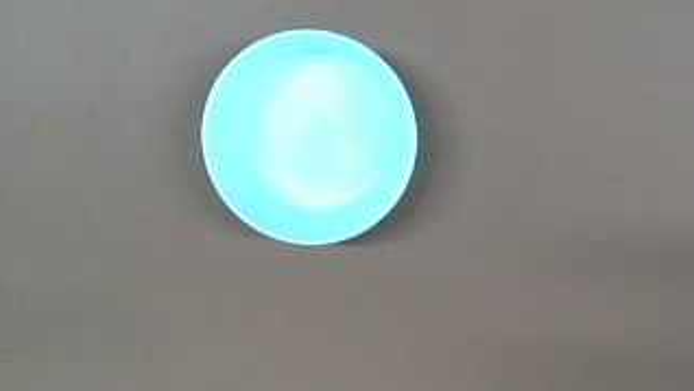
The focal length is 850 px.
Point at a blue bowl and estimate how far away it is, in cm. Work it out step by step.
Pixel: (308, 138)
Edge pixels: (201, 137), (417, 137)
Apparent span = 417 - 201 = 216 px
Physical span ≈ 12.2 cm
Distance = focal length * physical span / apparent span = 850 * 12.2 / 216 = 48.0 cm
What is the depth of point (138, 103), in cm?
50.8
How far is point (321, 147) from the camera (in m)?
0.506
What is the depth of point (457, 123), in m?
0.506
